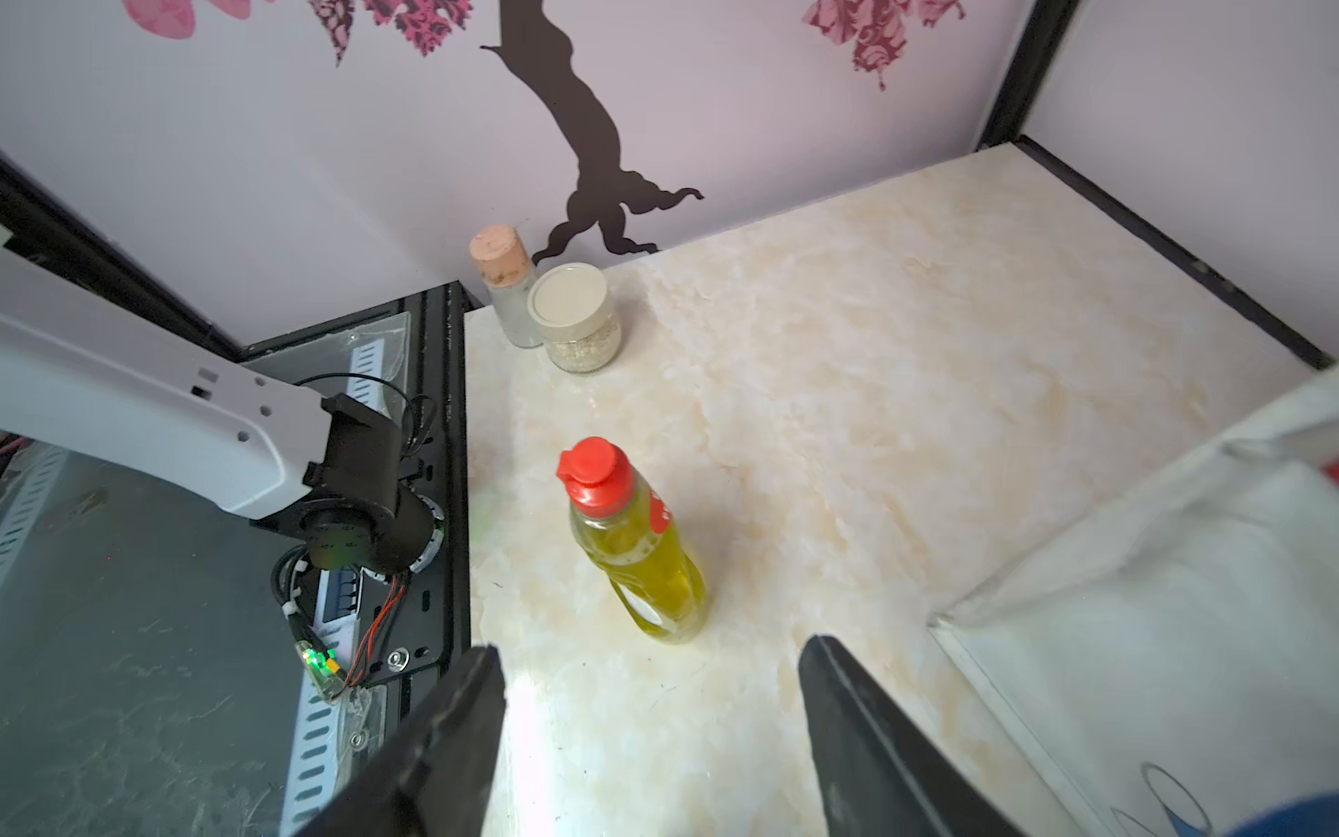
For the red cap seen at 597,478 to reach the cream-lidded jar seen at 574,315, which depth direction relative to the camera is needed: farther or closer?
farther

With the cream-lidded jar as the fixed target, is the red cap seen at 597,478 moved down or up in the image?
up

Is the cream-lidded jar wider than a width of 0.1 m? Reply YES or NO.
NO

